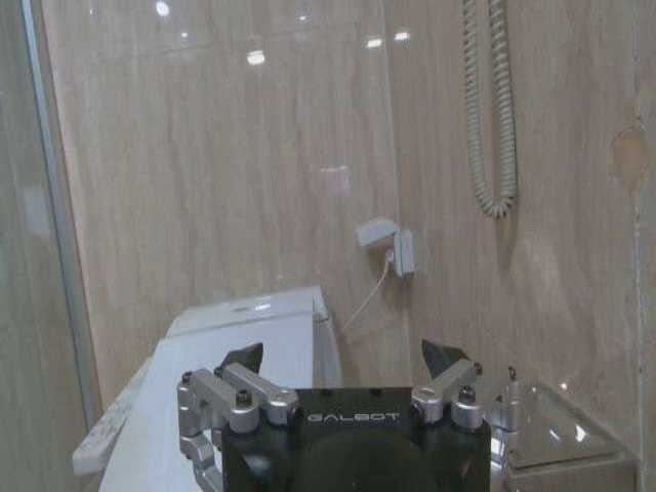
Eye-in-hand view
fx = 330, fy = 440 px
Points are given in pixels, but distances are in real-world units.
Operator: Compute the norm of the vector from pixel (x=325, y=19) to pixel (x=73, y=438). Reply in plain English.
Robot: It comes to 131.3cm.
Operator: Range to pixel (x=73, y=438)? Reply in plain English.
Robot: Somewhere near 107.4cm.
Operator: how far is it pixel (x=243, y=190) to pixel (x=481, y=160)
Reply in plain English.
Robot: It comes to 81.9cm.
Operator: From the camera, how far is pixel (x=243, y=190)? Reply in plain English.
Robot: The camera is 109.7cm from pixel (x=243, y=190).
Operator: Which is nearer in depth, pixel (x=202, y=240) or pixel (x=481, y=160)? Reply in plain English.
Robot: It's pixel (x=481, y=160).
